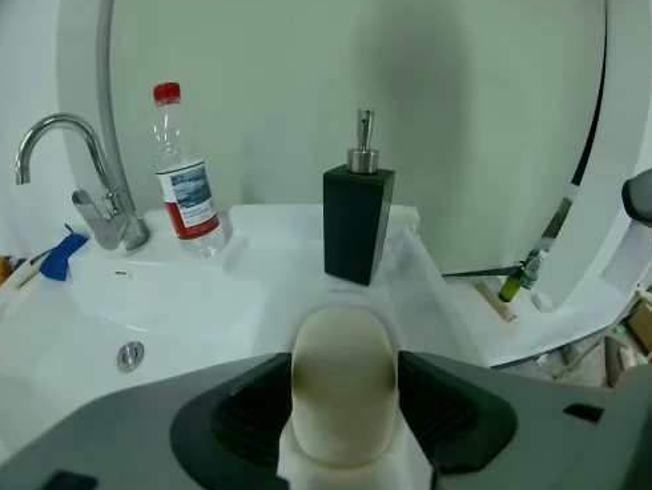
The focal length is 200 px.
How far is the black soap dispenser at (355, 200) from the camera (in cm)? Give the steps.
Real size ≈ 18.7 cm
Edges: (344, 279), (368, 111)
Size in the image = sqrt((368 - 344)^2 + (279 - 111)^2) = 170 px
Depth = focal length * real size / size in the image = 200 * 18.7 / 170 = 22.0 cm
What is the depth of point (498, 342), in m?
0.563
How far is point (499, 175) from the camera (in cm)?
48.7
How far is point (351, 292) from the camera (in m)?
0.247
